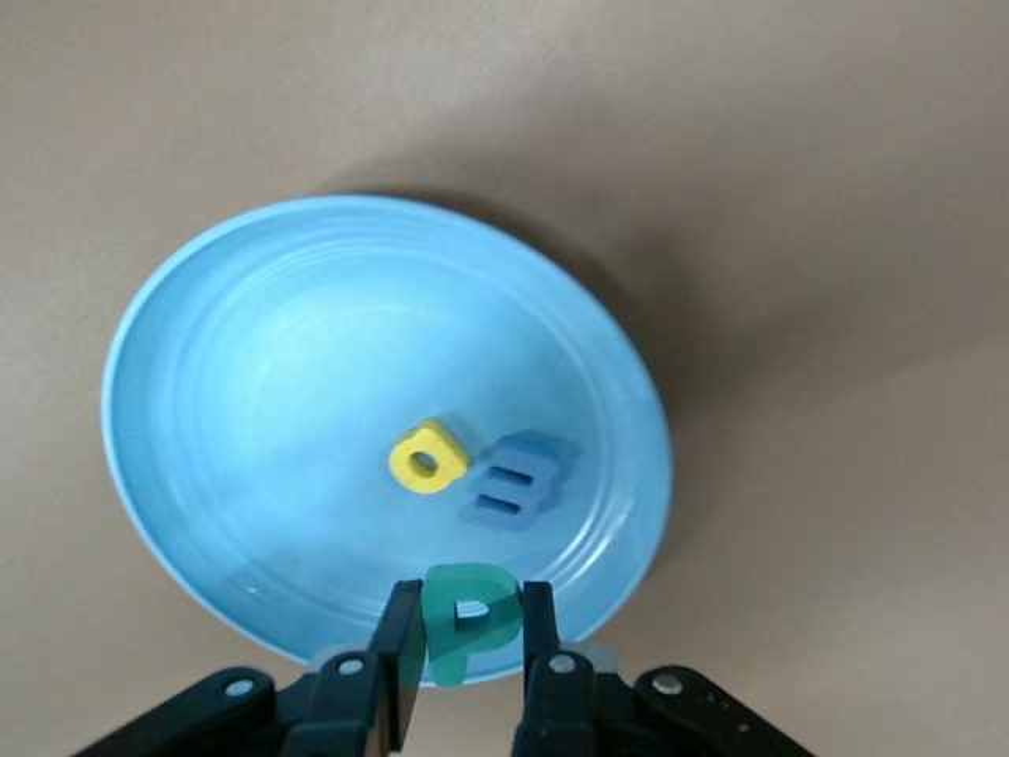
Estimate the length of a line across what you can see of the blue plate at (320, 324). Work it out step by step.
Actual span ≈ 18.8 cm
Opposite edges: (105, 444), (659, 402)
Span in the image = √((659 - 105)² + (444 - 402)²) = 556 px
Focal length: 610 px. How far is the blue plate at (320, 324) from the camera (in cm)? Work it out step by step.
Distance from the camera = focal length · actual span / span in the image = 610 · 18.8 / 556 = 20.6 cm
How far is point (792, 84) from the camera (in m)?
0.174
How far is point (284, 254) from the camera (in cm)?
19.5
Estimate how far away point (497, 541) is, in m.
0.241
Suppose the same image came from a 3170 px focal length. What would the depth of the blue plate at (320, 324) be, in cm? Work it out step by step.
Distance from the camera = focal length · actual span / span in the image = 3170 · 18.8 / 556 = 107.2 cm
